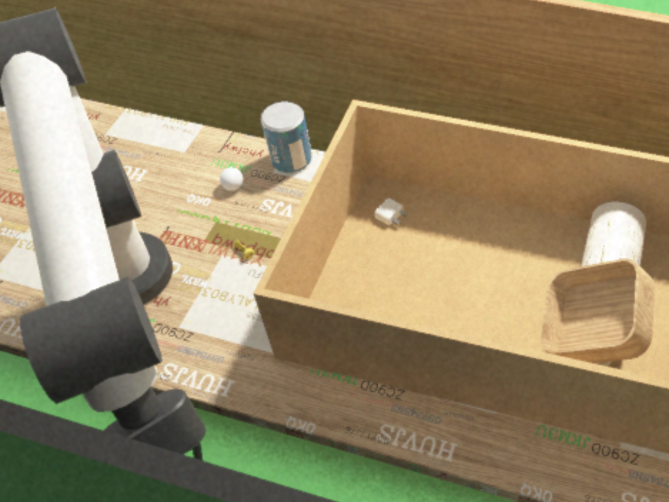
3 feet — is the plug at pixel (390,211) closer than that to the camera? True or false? False
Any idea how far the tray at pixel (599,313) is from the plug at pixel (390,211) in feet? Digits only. 1.4
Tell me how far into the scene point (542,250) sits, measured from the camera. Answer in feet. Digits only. 4.3
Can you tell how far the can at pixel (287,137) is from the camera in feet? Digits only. 4.7
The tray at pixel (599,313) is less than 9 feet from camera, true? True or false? True
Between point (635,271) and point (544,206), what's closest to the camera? point (635,271)
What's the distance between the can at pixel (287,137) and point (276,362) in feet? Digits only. 1.3
